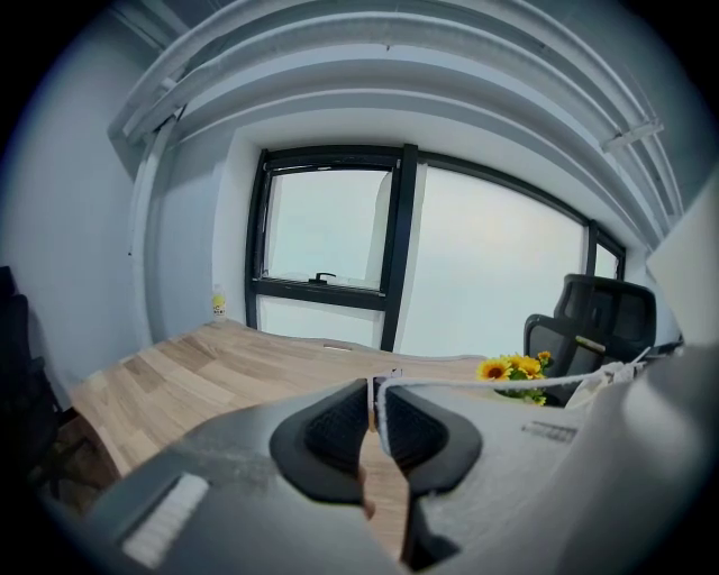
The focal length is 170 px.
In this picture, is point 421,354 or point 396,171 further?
point 421,354

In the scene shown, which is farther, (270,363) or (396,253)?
(396,253)

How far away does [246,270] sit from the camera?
3.074 feet

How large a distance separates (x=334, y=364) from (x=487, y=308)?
960mm

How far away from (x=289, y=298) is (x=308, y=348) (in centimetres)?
46.4

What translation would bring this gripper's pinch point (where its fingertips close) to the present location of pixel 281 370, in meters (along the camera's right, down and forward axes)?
(-0.269, 0.196, 0.368)

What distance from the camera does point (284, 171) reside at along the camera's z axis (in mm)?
868

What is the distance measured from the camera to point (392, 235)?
843 mm

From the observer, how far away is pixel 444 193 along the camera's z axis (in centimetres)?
84.7

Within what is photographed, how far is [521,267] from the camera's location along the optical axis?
863mm

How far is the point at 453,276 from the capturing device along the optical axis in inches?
36.34

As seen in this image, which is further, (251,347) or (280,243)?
(280,243)

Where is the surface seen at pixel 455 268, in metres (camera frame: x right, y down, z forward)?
(0.533, -0.132, 0.915)

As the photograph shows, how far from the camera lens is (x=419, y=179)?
32.68 inches

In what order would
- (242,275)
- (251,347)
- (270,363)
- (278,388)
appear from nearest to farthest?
(278,388), (270,363), (251,347), (242,275)

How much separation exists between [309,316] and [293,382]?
60.7 cm

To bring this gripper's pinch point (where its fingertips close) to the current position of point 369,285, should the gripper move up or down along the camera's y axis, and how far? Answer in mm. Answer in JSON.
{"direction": "up", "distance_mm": 87}

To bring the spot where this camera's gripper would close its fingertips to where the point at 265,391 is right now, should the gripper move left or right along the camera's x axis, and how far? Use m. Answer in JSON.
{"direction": "left", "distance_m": 0.270}

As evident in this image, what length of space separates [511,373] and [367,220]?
91.9 centimetres

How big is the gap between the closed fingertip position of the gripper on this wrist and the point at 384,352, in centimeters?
61.0

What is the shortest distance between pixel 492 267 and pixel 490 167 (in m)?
0.615

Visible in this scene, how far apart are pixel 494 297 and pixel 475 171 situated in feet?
2.530

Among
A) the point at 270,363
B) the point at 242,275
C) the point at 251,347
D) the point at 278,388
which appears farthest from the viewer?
the point at 242,275

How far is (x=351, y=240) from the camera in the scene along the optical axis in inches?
37.52

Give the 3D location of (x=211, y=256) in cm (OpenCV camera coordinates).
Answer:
(-75.5, -17.4, 66.6)

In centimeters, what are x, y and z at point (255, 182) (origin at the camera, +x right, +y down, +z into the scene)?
(-68.0, -68.6, 84.9)

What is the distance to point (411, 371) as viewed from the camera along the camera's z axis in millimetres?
559
